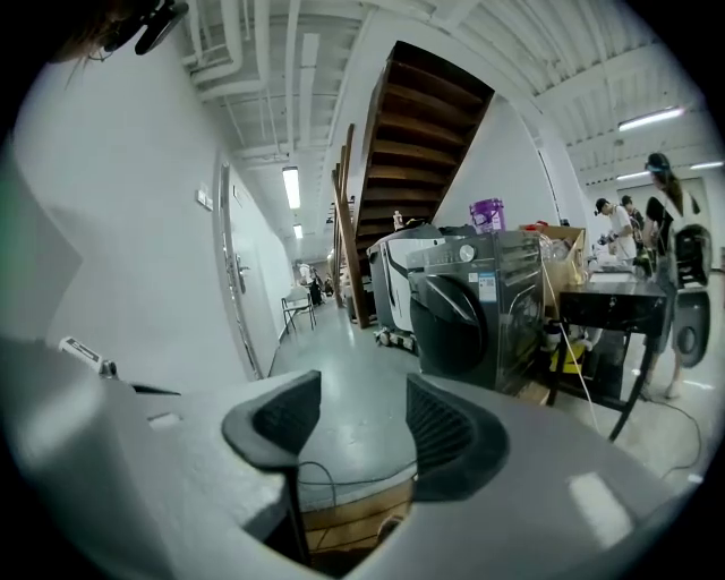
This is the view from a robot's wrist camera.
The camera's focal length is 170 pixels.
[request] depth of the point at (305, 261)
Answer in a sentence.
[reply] From where the picture was taken, the point at (305, 261) is about 395 cm away.
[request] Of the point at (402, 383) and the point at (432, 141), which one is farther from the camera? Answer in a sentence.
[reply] Depth comparison of the point at (432, 141) and the point at (402, 383): the farther is the point at (432, 141).
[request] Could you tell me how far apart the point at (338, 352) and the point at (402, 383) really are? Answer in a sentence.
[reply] The point at (402, 383) lies at a distance from the point at (338, 352) of about 89 cm.
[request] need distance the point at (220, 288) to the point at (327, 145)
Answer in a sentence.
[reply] Between the point at (220, 288) and the point at (327, 145), the distance is 191 cm.
